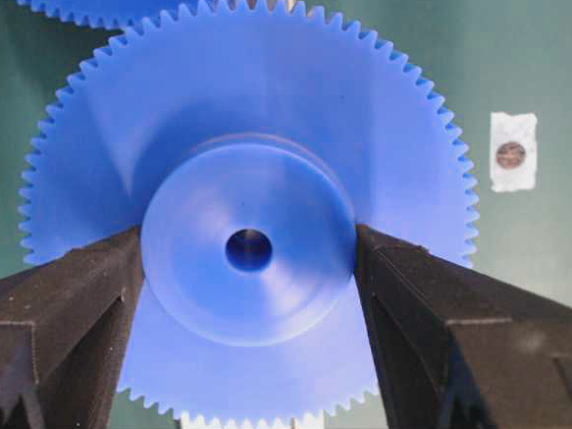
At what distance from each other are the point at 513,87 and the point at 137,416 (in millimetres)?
213

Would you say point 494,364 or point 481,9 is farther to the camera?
point 481,9

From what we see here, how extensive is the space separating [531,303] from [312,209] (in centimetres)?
5.9

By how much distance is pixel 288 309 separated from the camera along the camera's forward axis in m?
0.16

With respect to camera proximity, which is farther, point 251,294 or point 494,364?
point 251,294

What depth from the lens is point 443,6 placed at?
0.23 m

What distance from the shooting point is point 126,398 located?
281mm

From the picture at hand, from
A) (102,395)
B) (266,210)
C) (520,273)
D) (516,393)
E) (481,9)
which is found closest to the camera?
(516,393)

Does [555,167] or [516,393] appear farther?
[555,167]

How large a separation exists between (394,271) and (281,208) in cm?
3.5

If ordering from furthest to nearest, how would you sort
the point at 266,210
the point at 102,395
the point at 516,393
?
the point at 266,210, the point at 102,395, the point at 516,393

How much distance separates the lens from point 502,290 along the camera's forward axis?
11.1 cm

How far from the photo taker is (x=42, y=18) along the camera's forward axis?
23.4 cm

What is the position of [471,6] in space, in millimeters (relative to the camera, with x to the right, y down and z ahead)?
(67, -76, 229)

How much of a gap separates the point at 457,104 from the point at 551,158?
44mm

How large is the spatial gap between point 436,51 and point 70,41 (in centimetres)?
13.9

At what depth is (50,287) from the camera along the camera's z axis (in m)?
0.11

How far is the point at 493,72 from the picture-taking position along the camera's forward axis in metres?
0.24

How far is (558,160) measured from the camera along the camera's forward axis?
247 mm

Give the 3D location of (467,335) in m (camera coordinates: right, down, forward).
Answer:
(0.027, 0.018, 0.093)

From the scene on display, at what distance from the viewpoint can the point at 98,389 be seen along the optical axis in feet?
0.41

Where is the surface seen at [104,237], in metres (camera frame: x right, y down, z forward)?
(-0.048, 0.006, 0.164)

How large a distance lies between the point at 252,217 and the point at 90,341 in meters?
0.05
